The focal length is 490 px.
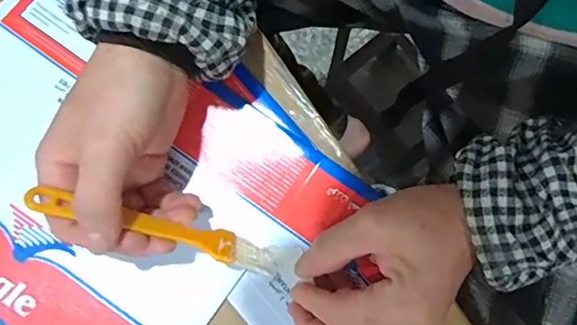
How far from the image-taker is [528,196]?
0.26 meters

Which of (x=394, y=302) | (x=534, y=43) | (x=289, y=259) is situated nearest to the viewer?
(x=394, y=302)

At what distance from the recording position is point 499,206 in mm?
255

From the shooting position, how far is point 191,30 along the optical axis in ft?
0.84

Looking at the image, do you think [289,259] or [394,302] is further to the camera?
[289,259]

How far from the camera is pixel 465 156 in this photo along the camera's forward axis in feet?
0.91

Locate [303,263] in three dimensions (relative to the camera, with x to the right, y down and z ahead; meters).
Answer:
(0.009, 0.059, 0.290)

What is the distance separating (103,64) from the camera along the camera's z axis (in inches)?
10.23

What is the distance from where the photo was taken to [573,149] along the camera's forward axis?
0.829 feet

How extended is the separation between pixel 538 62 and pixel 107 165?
1.037 feet

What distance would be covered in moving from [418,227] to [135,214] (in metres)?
0.15

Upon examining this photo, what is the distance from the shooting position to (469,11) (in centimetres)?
36.9

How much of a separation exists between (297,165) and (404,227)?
0.307ft

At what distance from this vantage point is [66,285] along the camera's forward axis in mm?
315

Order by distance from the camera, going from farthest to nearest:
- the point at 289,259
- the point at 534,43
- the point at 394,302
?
the point at 534,43, the point at 289,259, the point at 394,302

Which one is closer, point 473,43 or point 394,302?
point 394,302

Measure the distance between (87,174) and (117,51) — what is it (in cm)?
6.5

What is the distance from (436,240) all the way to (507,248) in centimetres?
3.7

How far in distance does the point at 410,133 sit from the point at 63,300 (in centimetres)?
73.4

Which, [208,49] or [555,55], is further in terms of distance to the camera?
[555,55]

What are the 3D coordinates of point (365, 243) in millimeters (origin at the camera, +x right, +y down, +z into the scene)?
(42, 44, 267)

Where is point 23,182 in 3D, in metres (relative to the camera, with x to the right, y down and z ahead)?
(-0.165, 0.012, 0.325)

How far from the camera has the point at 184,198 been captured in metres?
0.30
